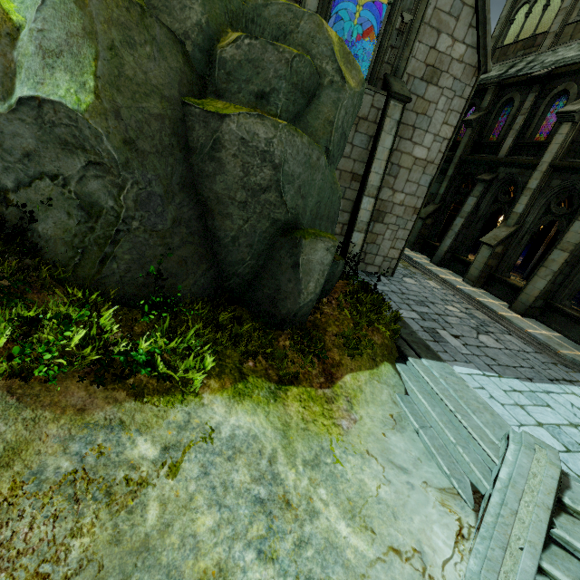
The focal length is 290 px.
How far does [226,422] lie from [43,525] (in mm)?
2120

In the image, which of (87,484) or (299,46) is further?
(299,46)

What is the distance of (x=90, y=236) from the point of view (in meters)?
4.54

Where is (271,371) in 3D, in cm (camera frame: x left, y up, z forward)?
(36, -157, 560)

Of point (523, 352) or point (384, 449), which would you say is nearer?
point (384, 449)

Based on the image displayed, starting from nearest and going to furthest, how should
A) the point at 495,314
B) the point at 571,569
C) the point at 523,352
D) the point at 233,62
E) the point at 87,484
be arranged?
the point at 87,484 → the point at 571,569 → the point at 233,62 → the point at 523,352 → the point at 495,314

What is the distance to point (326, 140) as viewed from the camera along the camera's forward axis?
6.52 meters

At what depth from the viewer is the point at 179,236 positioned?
17.9ft

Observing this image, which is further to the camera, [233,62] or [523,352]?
[523,352]

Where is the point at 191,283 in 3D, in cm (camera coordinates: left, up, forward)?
(195, 13, 574)

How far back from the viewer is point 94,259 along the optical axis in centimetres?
456

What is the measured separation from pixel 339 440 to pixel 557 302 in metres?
10.7

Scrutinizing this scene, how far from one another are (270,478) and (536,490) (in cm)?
375

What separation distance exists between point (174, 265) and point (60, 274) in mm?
1686

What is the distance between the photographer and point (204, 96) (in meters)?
5.72

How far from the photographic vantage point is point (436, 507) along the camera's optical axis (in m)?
4.29

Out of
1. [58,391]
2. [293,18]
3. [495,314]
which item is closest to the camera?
[58,391]

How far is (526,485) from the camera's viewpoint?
4121 mm

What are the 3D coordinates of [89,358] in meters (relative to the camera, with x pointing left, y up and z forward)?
(2.57, -0.88, 3.71)

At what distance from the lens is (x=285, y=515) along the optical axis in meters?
3.69

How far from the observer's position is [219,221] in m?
5.89

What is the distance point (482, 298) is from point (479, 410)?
25.9 ft

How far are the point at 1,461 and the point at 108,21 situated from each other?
229 inches
